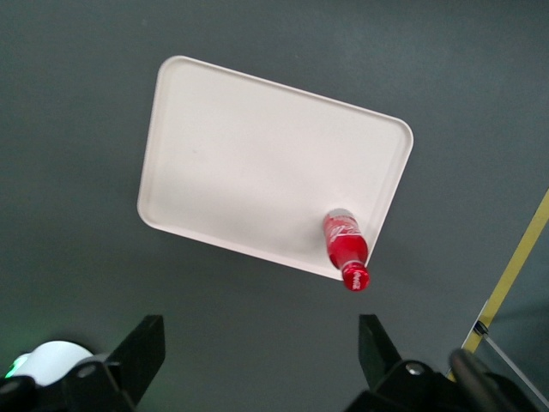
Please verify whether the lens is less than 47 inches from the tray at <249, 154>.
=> Yes
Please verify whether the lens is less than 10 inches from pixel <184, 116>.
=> No
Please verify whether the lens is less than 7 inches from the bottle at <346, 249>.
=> No
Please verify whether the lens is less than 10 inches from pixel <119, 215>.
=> No
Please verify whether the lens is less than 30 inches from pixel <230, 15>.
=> Yes
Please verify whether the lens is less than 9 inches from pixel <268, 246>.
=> No
